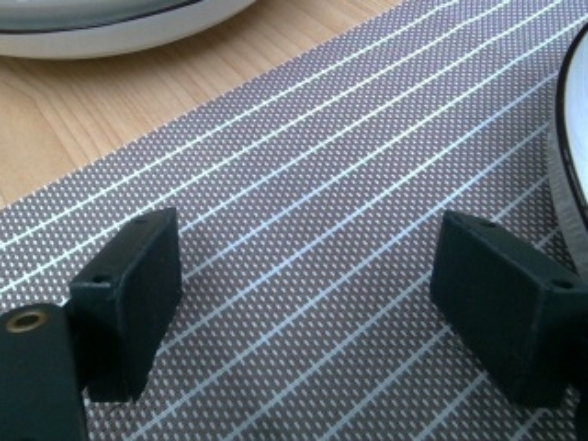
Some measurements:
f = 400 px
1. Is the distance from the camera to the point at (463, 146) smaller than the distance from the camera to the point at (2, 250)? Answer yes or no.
no
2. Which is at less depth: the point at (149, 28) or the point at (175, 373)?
the point at (175, 373)
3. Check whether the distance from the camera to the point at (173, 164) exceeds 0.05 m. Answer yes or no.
yes
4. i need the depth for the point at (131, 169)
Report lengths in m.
0.121 m
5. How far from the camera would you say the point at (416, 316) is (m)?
0.104 m
